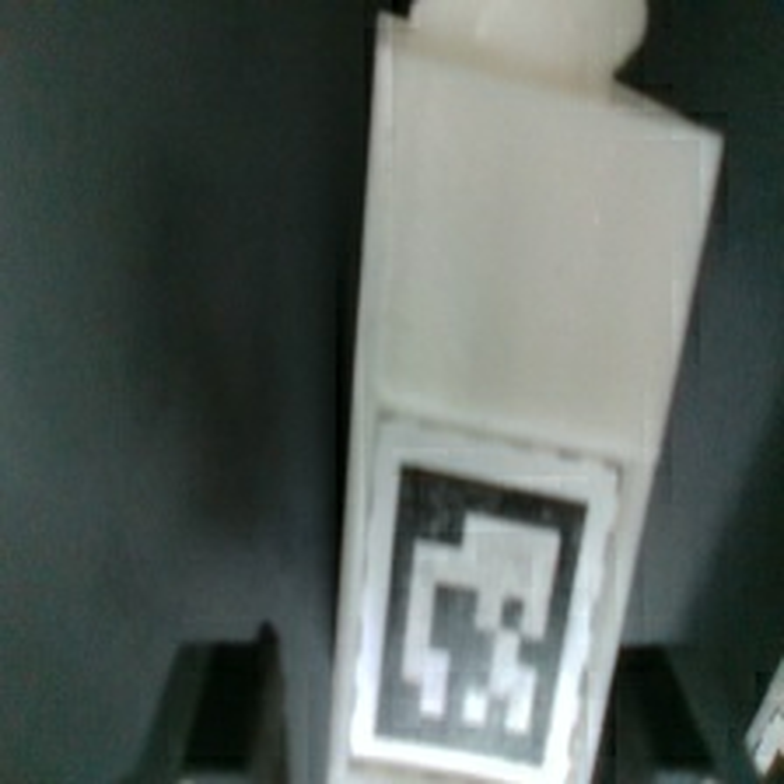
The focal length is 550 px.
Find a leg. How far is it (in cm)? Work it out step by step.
Pixel: (509, 386)
Opposite edges: (356, 383), (667, 404)
Size in the image = sqrt((667 - 356)^2 + (404 - 383)^2) = 312 px
Real size: about 3.0 cm
Depth = focal length * real size / size in the image = 550 * 3.0 / 312 = 5.3 cm
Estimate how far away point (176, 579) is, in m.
0.09
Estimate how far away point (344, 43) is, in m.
0.07
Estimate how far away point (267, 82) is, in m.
0.07
